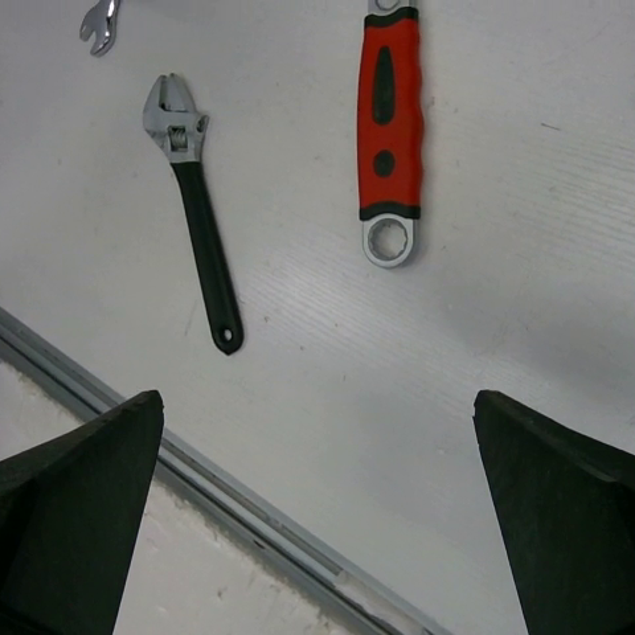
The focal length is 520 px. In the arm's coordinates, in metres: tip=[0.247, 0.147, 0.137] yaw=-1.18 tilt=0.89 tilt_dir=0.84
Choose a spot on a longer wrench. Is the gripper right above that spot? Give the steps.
Longer wrench: pixel (173, 122)
Spot straight below the gripper: (449, 347)
Offset right in the picture: about -0.179 m
Offset up in the picture: about 0.143 m
Picture right, in the arm's axes = (cos(yaw), sin(yaw)) = (cos(-1.18), sin(-1.18)) = (0.381, -0.925)
Picture up, in the arm's axes = (-sin(yaw), cos(yaw)) = (0.925, 0.381)
Move = offset right * picture right + offset up * picture up = -0.179 * (0.381, -0.925) + 0.143 * (0.925, 0.381) = (0.064, 0.220) m
Target = tip + move = (0.247, 0.147) + (0.064, 0.220) = (0.311, 0.367) m
Distance to move = sqrt(0.064^2 + 0.220^2) = 0.229 m
Lined up (within 0.02 m)? 0.229 >= 0.02, so no
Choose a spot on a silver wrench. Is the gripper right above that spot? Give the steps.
Silver wrench: pixel (99, 20)
Spot straight below the gripper: (449, 347)
Offset right in the picture: about -0.256 m
Offset up in the picture: about 0.231 m
Picture right, in the arm's axes = (cos(yaw), sin(yaw)) = (cos(-1.18), sin(-1.18)) = (0.381, -0.925)
Picture up, in the arm's axes = (-sin(yaw), cos(yaw)) = (0.925, 0.381)
Move = offset right * picture right + offset up * picture up = -0.256 * (0.381, -0.925) + 0.231 * (0.925, 0.381) = (0.116, 0.325) m
Target = tip + move = (0.247, 0.147) + (0.116, 0.325) = (0.363, 0.472) m
Distance to move = sqrt(0.116^2 + 0.325^2) = 0.345 m
Lined up (within 0.02 m)? 0.345 >= 0.02, so no
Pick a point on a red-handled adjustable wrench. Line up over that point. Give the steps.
Red-handled adjustable wrench: pixel (390, 122)
Spot straight below the gripper: (449, 347)
Offset right in the picture: about -0.027 m
Offset up in the picture: about 0.118 m
Picture right, in the arm's axes = (cos(yaw), sin(yaw)) = (cos(-1.18), sin(-1.18)) = (0.381, -0.925)
Picture up, in the arm's axes = (-sin(yaw), cos(yaw)) = (0.925, 0.381)
Move = offset right * picture right + offset up * picture up = -0.027 * (0.381, -0.925) + 0.118 * (0.925, 0.381) = (0.099, 0.070) m
Target = tip + move = (0.247, 0.147) + (0.099, 0.070) = (0.346, 0.217) m
Distance to move = sqrt(0.099^2 + 0.070^2) = 0.121 m
Lined up before the move (within 0.02 m)? 0.121 >= 0.02, so no
